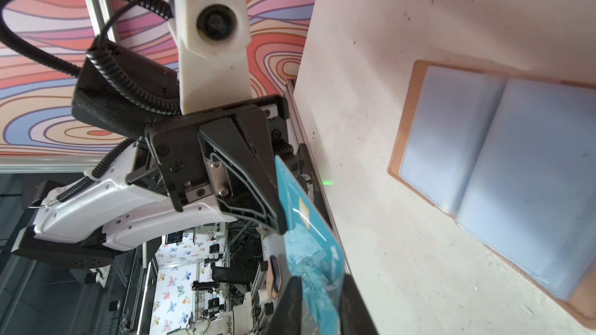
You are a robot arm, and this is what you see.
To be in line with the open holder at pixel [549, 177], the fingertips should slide 124 millimetres right.
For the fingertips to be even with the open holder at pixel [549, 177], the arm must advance 47 millimetres.
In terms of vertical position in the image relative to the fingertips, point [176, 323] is further down.
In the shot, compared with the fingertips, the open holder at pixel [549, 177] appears higher.
